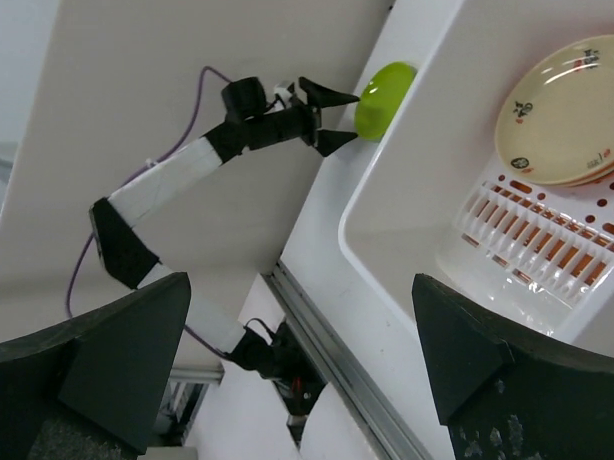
Q1. How far from the camera would you say point (17, 9) is? Tell me briefly.
A1. It's 85.0 centimeters away.

Q2. What's the z-distance of the cream plate at pixel (561, 113) from the camera? Tell me briefly.
A2. Estimated at 39.4 centimeters.

Q3. Depth comparison between point (465, 406) and the bin at pixel (417, 192): which is farther? Tell me briefly.
A3. The farther one is the bin at pixel (417, 192).

